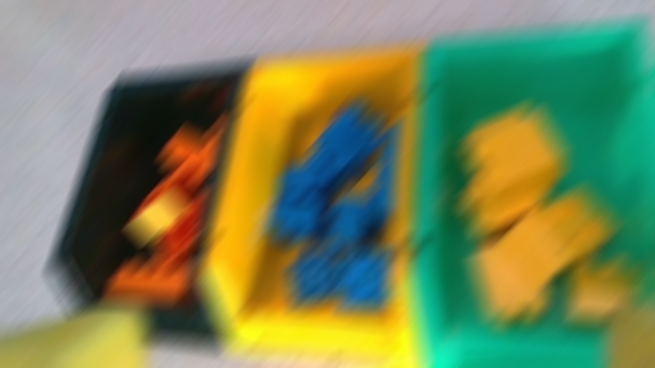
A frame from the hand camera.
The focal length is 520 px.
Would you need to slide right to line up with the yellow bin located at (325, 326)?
nope
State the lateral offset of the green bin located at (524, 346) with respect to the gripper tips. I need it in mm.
Roughly 77 millimetres to the right for the green bin located at (524, 346).
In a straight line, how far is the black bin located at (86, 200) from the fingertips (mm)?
The black bin located at (86, 200) is 324 millimetres away.
